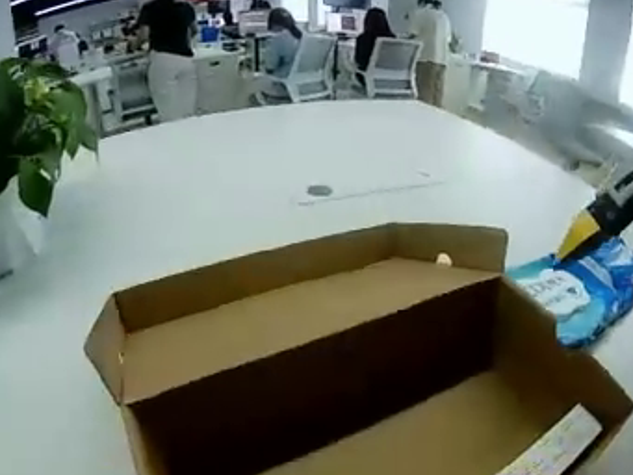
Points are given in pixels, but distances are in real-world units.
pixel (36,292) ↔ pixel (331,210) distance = 41 centimetres
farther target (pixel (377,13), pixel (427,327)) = Pixel (377,13)
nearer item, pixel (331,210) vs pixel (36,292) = Pixel (36,292)
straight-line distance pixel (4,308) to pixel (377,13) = 311 centimetres
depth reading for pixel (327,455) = 24 centimetres
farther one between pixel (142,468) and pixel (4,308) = Pixel (4,308)
